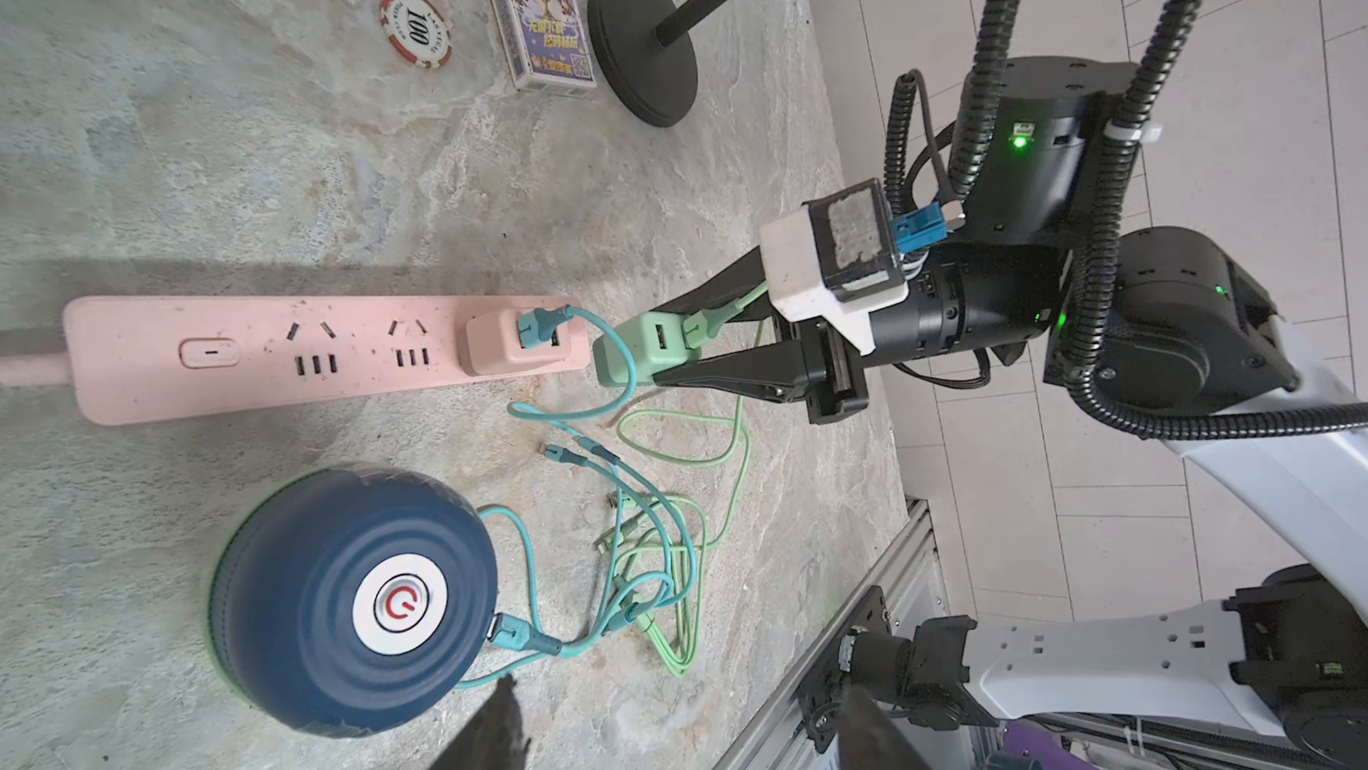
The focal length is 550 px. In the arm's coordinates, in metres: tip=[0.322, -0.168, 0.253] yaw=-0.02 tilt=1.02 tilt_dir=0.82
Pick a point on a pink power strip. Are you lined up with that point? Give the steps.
Pink power strip: pixel (165, 357)
Going straight down, the gripper lands at: (397, 622)
Error right in the image ~ -0.062 m
Error up in the image ~ 0.087 m
Image right, in the arm's axes = (cos(yaw), sin(yaw)) = (cos(-0.02), sin(-0.02)) = (1.000, -0.020)
Image up, in the arm's axes = (-sin(yaw), cos(yaw)) = (0.020, 1.000)
Move = error right * image right + error up * image up = -0.062 * (1.000, -0.020) + 0.087 * (0.020, 1.000) = (-0.060, 0.088) m
New position = tip + move = (0.322, -0.168) + (-0.060, 0.088) = (0.262, -0.080) m
Distance to move = sqrt((-0.060)**2 + 0.088**2) = 0.107 m
Lined up (within 0.02 m)? 0.107 >= 0.02, so no
